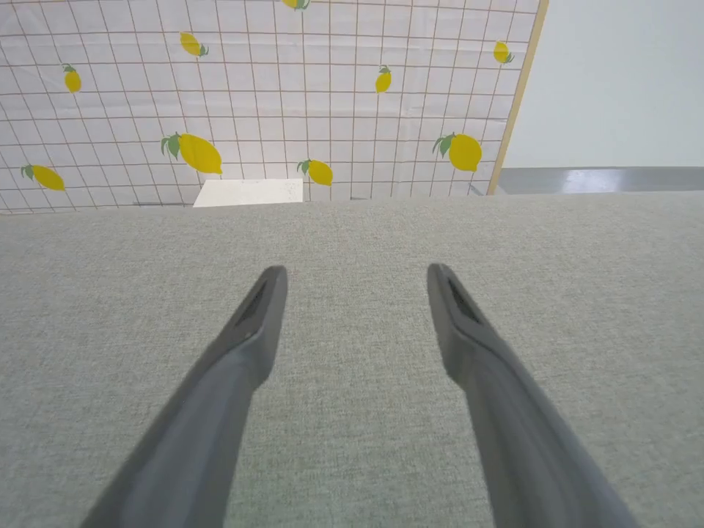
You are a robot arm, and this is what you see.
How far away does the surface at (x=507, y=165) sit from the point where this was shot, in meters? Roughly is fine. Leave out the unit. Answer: 1.06
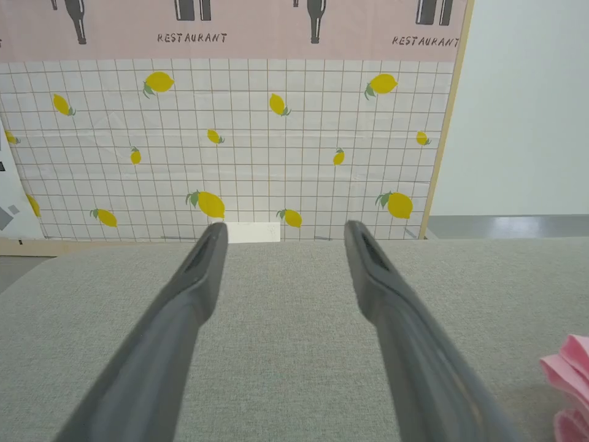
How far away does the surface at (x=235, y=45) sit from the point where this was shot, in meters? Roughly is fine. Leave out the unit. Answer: 0.71
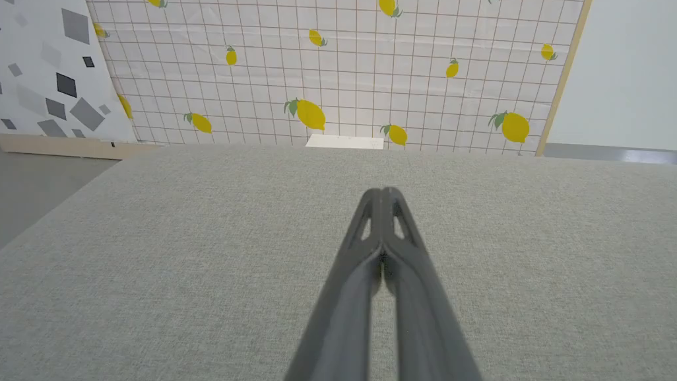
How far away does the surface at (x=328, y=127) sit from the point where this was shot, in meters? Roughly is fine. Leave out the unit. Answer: 0.95
